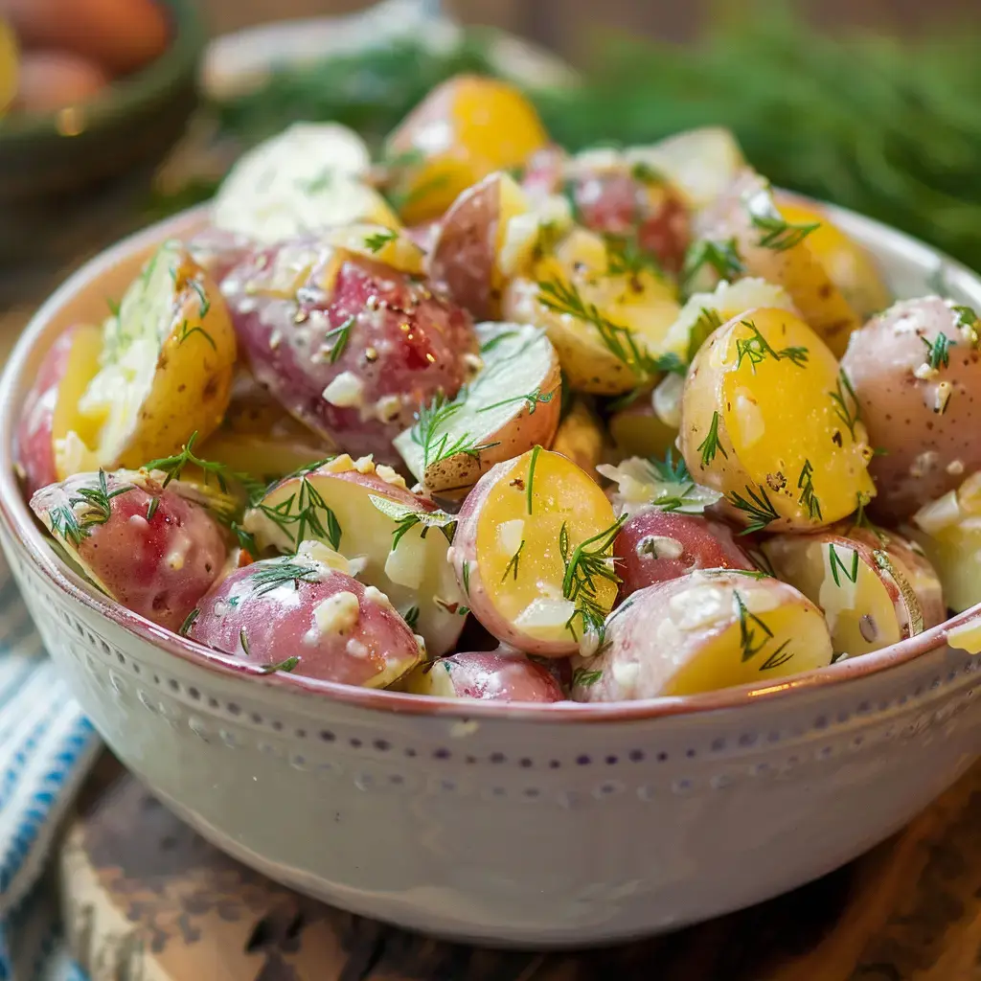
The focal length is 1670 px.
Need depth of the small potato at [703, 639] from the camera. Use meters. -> From the viewpoint of this photo, the small potato at [703, 639] is 0.314 m away.
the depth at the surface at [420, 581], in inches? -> From the lens, the surface at [420, 581] is about 13.6 in away.
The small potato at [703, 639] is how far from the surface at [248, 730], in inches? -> The distance from the surface at [248, 730] to the small potato at [703, 639] is 3.5 in.
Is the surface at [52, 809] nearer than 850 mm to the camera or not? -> yes
